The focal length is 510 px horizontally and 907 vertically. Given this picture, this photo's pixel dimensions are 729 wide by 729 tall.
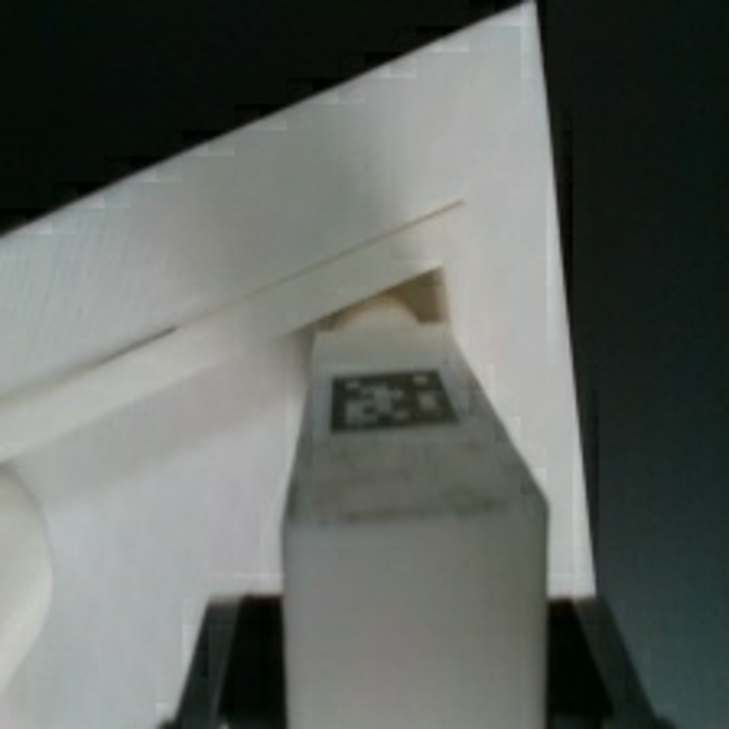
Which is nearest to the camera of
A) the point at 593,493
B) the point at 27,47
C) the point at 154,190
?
the point at 154,190

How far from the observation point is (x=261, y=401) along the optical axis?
14.6cm

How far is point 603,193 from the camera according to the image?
0.145m

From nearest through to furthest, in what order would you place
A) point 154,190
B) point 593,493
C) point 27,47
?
point 154,190 → point 27,47 → point 593,493

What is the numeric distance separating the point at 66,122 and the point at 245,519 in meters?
0.077

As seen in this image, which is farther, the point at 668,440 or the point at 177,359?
the point at 668,440

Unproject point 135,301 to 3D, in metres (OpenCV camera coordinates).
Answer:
(-0.053, -0.007, 0.116)

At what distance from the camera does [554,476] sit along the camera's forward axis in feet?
0.409

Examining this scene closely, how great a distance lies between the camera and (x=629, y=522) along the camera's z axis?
157 millimetres

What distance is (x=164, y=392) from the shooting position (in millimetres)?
145

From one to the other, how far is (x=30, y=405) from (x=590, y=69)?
14.8 cm

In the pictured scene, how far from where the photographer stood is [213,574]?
0.152 meters

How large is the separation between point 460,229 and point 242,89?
6.4cm

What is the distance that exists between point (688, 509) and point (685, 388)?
2.2cm

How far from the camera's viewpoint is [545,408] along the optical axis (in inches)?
4.81

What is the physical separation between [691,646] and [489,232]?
11.1 cm

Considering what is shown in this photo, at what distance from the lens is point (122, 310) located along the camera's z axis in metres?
0.116

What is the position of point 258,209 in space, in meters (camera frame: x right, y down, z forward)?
(-0.025, -0.019, 0.114)

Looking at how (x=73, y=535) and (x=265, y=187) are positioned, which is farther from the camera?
(x=73, y=535)

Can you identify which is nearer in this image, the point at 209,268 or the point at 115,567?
the point at 209,268

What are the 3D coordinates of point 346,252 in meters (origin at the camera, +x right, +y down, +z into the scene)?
(-0.005, -0.014, 0.116)

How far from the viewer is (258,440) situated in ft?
0.485

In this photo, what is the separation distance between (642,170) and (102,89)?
0.485 ft
